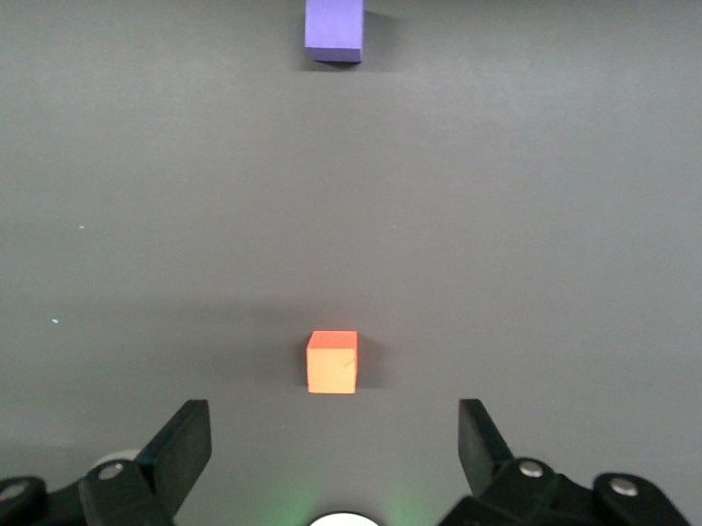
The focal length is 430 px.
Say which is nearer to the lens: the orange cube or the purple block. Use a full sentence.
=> Comparing the orange cube and the purple block, the smaller distance from the camera belongs to the purple block.
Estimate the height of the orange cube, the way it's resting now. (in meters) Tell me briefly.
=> The orange cube stands 0.054 metres high.
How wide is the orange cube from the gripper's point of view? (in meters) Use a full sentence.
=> A grasp on the orange cube requires a jaw opening of about 0.063 metres.
